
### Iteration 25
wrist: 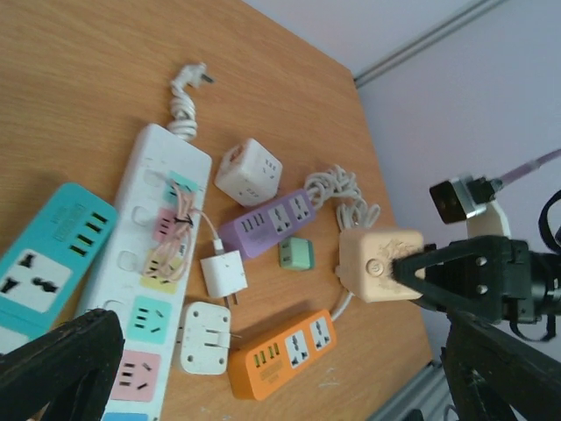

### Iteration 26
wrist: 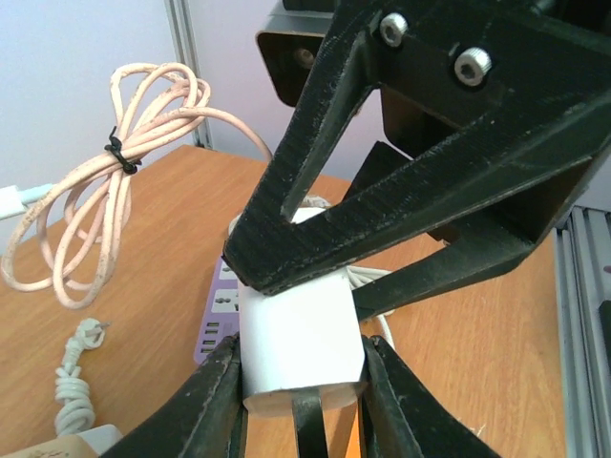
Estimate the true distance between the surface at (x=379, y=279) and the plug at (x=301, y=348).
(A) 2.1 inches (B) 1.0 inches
(A)
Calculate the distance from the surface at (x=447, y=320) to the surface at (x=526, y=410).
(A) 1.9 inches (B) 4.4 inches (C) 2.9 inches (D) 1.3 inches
(B)
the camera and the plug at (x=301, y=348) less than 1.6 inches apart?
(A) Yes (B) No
(B)
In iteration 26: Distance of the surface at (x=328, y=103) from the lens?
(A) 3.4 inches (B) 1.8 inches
(A)
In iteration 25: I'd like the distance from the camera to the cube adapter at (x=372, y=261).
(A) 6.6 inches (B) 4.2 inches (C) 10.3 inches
(C)
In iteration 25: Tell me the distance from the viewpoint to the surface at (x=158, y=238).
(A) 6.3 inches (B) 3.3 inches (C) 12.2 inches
(C)
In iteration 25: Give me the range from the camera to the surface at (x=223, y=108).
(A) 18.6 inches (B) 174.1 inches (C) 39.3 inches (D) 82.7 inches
(A)
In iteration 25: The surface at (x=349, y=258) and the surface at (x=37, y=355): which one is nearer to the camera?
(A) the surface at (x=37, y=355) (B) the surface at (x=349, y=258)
(A)
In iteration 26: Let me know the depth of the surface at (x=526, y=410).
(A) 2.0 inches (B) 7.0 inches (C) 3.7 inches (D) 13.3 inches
(D)
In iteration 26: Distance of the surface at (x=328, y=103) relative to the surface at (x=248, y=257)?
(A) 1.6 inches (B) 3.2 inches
(A)
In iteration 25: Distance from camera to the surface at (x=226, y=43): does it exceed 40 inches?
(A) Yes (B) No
(B)
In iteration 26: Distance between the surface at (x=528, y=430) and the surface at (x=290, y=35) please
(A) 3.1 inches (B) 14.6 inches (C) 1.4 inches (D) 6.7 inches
(B)
